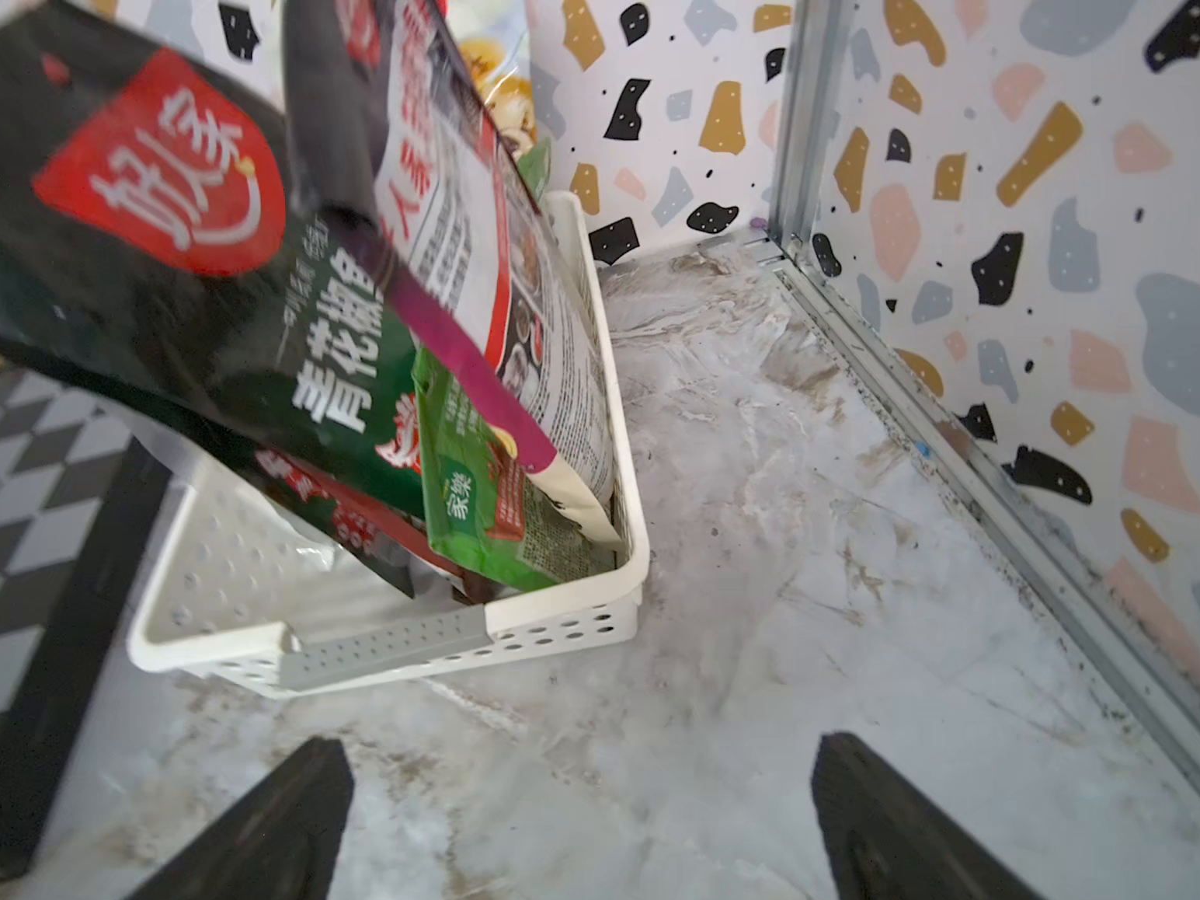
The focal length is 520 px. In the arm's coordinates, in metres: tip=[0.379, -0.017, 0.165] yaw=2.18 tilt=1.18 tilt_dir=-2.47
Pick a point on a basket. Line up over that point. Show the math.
Basket: pixel (414, 638)
Going straight down, the gripper lands at: (643, 863)
Error right in the picture ≈ -0.075 m
Error up in the picture ≈ 0.056 m
Picture right, in the arm's axes = (cos(yaw), sin(yaw)) = (cos(2.18), sin(2.18)) = (-0.572, 0.820)
Picture up, in the arm's axes = (-sin(yaw), cos(yaw)) = (-0.820, -0.572)
Move = error right × picture right + error up × picture up = -0.075 × (-0.572, 0.820) + 0.056 × (-0.820, -0.572) = (-0.003, -0.094) m
Goal = tip + move = (0.379, -0.017) + (-0.003, -0.094) = (0.376, -0.111) m
Length of the move = √((-0.003)² + (-0.094)²) = 0.094 m
Lined up to begin with (within 0.02 m)? 0.094 ≥ 0.02, so no
